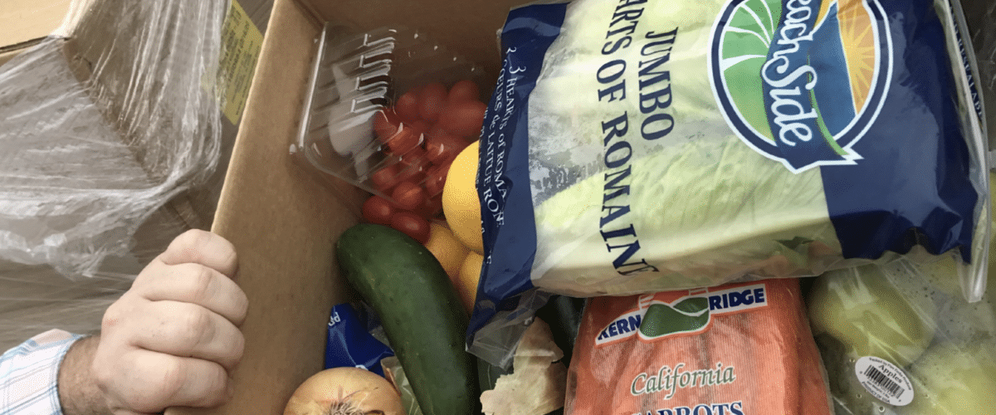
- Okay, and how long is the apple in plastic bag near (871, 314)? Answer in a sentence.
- The longest side of the apple in plastic bag near (871, 314) is approximately 7.5 centimetres.
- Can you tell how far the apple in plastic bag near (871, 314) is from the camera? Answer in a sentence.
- Along the camera's viewing axis, the apple in plastic bag near (871, 314) is 40.6 centimetres out.
